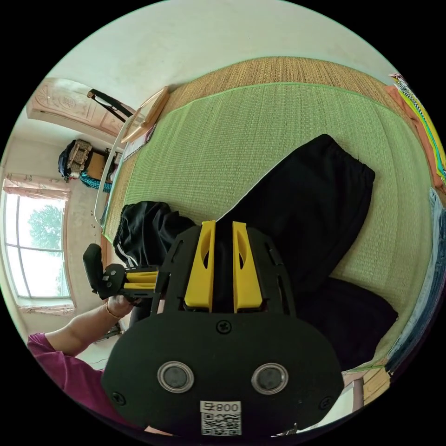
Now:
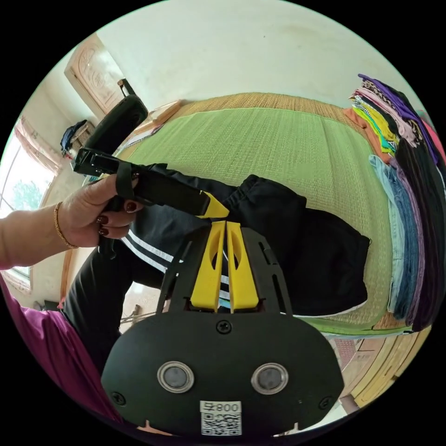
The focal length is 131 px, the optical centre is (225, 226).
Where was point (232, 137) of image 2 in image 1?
[261, 147]
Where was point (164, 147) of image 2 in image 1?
[167, 165]
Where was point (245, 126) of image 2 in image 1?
[275, 121]
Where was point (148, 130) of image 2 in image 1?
[140, 136]
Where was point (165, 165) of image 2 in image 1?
[179, 214]
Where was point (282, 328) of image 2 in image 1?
on the gripper
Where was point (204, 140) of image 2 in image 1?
[218, 154]
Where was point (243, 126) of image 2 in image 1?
[272, 120]
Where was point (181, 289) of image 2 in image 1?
on the gripper
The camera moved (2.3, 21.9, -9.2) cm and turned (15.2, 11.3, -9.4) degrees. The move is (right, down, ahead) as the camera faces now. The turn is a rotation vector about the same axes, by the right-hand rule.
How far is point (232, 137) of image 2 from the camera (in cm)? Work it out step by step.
Same point in image 1: (261, 147)
Lens distortion: too large to triangulate
Depth ≈ 39.1 cm
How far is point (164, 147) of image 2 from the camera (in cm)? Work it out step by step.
Same point in image 1: (167, 165)
Lens distortion: too large to triangulate
Depth ≈ 49.4 cm
